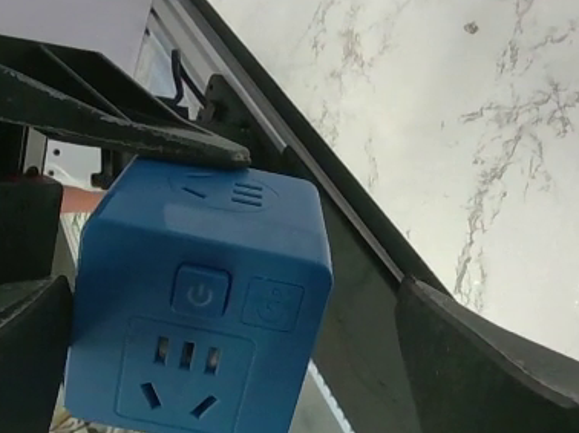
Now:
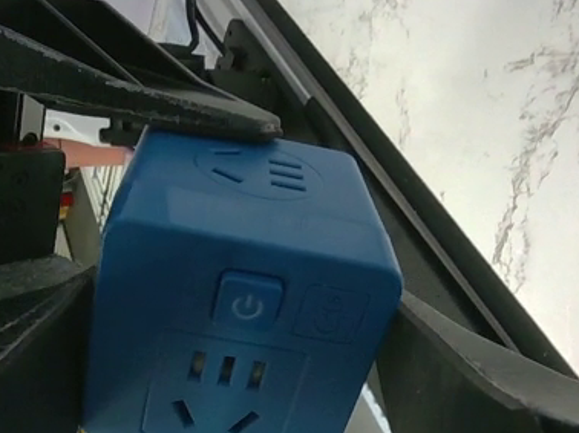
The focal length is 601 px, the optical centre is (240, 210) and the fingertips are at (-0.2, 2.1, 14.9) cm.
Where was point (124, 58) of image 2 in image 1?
[117, 100]
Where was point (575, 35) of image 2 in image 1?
[516, 92]
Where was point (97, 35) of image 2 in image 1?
[94, 81]
